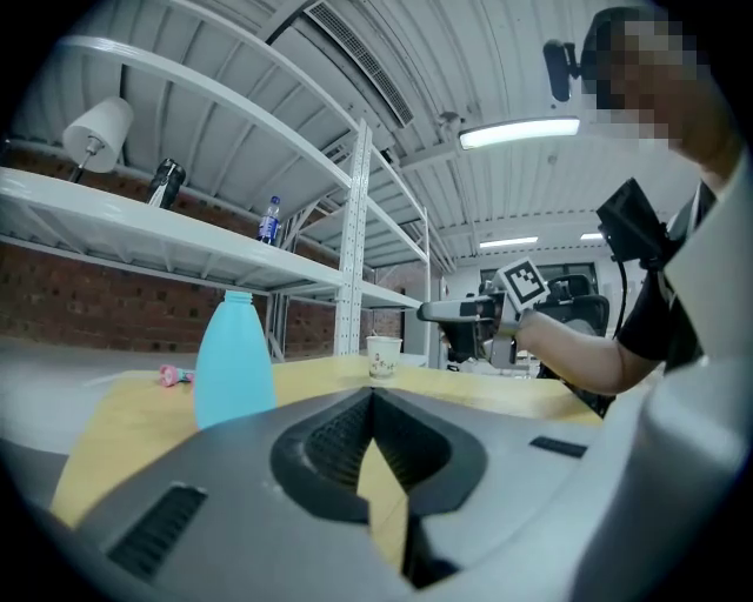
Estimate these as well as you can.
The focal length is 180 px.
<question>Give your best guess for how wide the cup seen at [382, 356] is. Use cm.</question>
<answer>6.4cm</answer>
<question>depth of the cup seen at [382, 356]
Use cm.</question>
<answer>34.2cm</answer>
